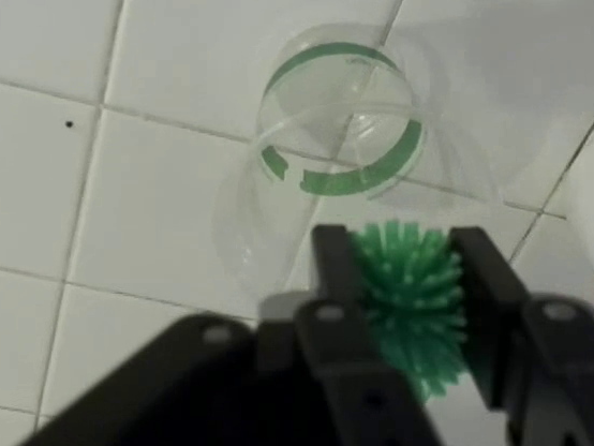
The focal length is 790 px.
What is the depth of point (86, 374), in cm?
46.2
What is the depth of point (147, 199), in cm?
38.9
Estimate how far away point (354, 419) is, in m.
0.094
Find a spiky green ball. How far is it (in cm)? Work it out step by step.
Location: (409, 262)
Opposite edges: (402, 224), (429, 397)
Span in the image = √((429 - 402)² + (397 - 224)²) = 175 px
Actual span ≈ 3.6 cm
Distance = focal length × actual span / span in the image = 790 × 3.6 / 175 = 16.3 cm
